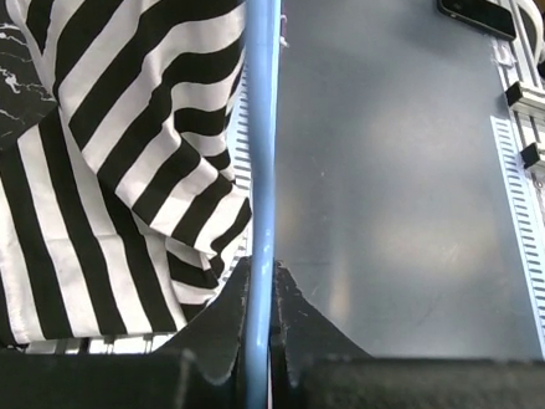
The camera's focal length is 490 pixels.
[request] How far off is the surface at (232, 40) from whoever took this picture?
A) 441 mm B) 296 mm
[reply] B
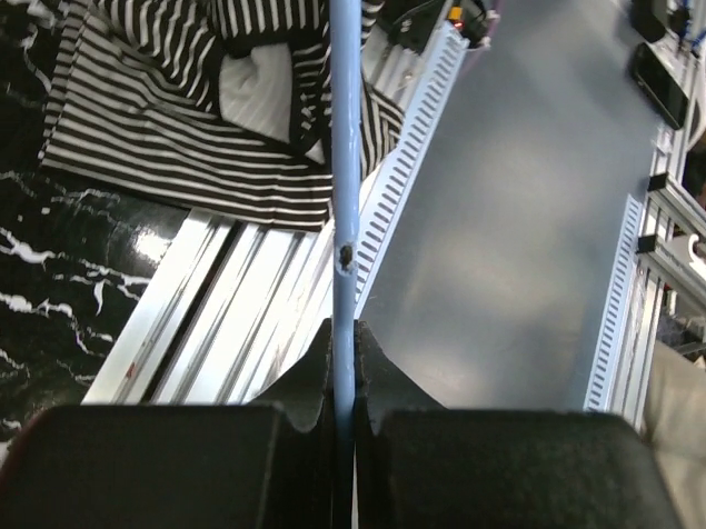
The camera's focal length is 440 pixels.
[request] How far off is the surface at (320, 181) from whoever took this picture?
A) 167 mm B) 249 mm C) 370 mm D) 113 mm
[reply] C
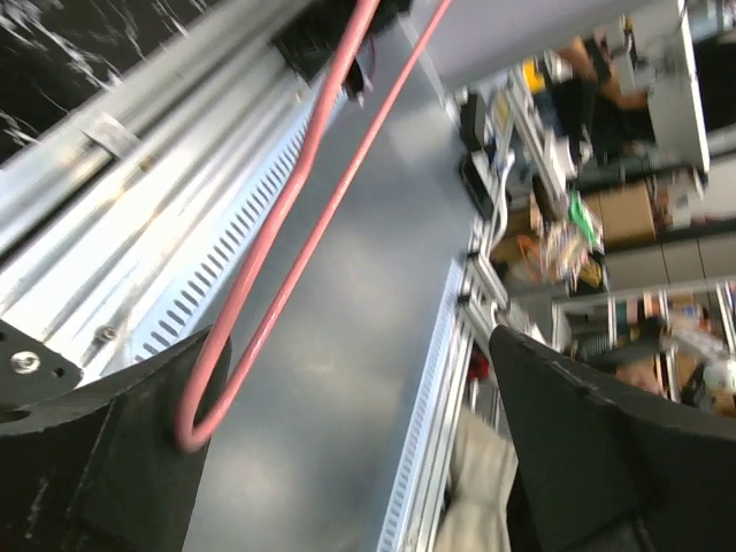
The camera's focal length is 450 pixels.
[request] How far off is the surface at (454, 396) from whoever took this picture?
A) 724 mm B) 1432 mm
[reply] A
